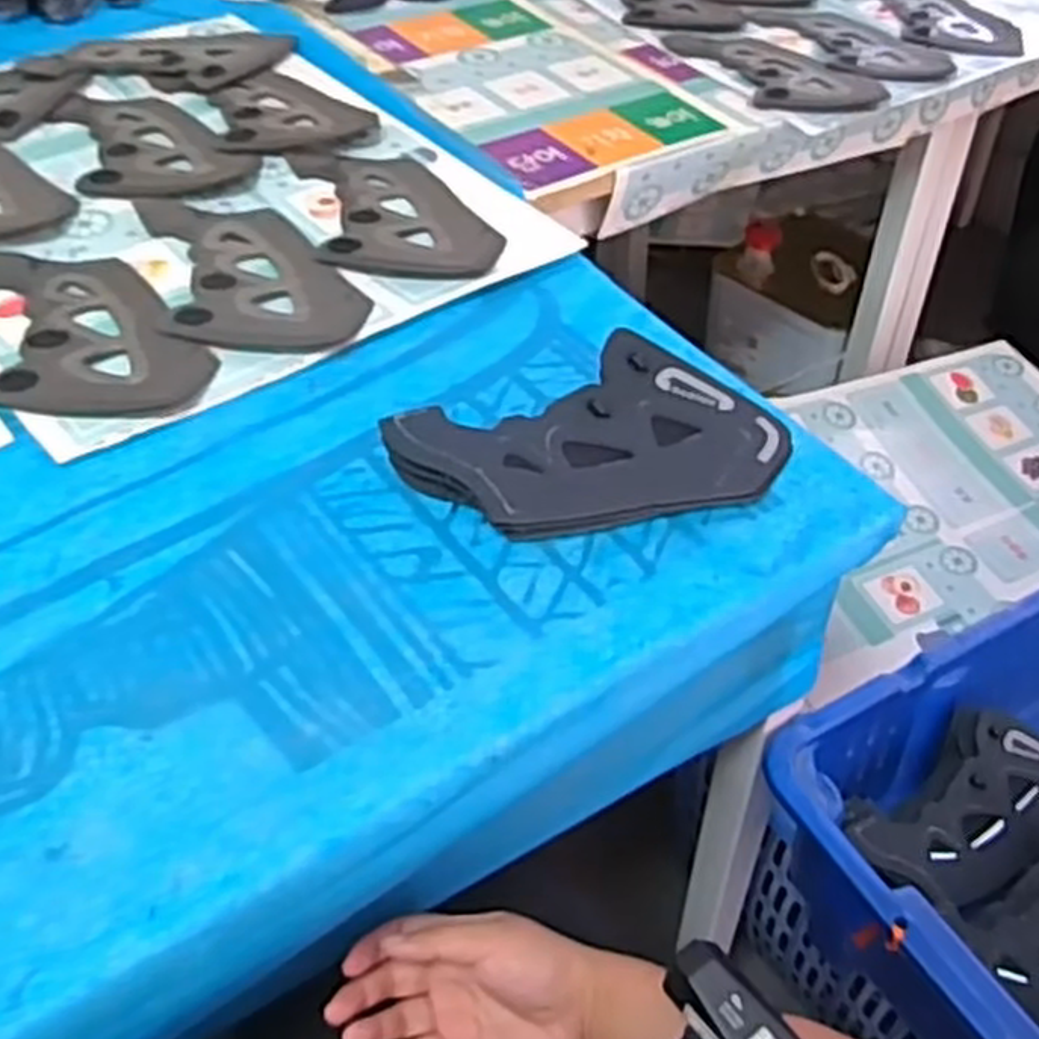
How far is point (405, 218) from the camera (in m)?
0.78
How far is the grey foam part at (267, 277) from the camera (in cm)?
72.9
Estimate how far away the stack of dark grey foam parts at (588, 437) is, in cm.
61.0
